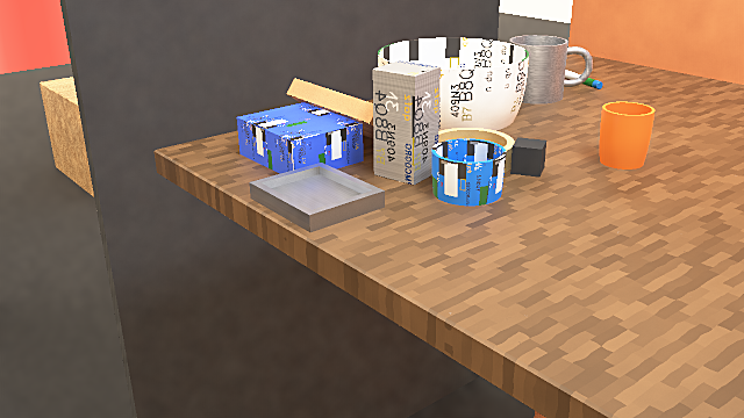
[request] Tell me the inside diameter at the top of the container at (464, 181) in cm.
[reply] 6.3
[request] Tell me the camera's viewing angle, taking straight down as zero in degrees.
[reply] 66
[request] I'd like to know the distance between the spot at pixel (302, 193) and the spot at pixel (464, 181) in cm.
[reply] 15.1
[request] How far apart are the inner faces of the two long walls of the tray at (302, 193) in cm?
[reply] 6.8
